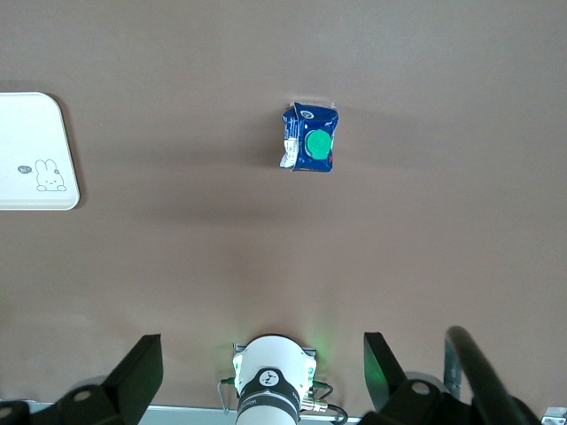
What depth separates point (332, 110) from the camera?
43.2 cm

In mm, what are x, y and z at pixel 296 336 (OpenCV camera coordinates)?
(24, 273, 759)

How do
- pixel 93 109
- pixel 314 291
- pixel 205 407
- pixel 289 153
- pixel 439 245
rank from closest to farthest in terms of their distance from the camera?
pixel 289 153
pixel 93 109
pixel 439 245
pixel 314 291
pixel 205 407

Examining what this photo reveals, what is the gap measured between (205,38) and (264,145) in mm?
200

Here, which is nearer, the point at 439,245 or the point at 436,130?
the point at 436,130

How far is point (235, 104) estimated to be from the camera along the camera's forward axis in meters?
0.597

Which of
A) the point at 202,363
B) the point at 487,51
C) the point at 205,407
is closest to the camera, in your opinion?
the point at 487,51

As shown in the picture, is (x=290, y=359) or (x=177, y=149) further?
(x=290, y=359)

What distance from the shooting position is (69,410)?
0.318 ft

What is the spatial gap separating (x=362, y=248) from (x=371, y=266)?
44 millimetres

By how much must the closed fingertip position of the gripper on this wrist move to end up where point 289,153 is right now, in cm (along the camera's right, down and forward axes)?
(1.5, -13.2, 24.8)

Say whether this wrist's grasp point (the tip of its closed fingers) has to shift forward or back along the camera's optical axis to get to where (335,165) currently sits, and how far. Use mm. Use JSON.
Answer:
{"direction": "forward", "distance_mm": 459}

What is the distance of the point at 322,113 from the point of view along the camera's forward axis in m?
0.424

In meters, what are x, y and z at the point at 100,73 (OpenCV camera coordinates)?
(-0.322, -0.244, 0.592)

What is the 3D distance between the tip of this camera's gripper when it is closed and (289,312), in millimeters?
594

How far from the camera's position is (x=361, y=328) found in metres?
0.741

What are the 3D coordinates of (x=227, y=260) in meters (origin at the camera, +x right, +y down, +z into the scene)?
(-0.120, 0.096, 0.704)

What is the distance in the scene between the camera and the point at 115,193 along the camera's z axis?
0.668 meters

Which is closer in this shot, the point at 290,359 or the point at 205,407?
the point at 290,359

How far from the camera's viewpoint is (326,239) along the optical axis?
67.4cm

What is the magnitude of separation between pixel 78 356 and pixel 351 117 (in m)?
0.831

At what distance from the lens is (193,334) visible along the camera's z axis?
77.5 cm

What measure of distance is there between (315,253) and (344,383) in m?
0.346

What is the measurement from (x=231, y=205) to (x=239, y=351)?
354 millimetres

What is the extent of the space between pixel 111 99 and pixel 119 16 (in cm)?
13.6

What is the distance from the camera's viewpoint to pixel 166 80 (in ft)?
1.934

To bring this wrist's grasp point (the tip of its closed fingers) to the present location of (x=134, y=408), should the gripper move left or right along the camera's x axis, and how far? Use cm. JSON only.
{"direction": "left", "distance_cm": 4.3}
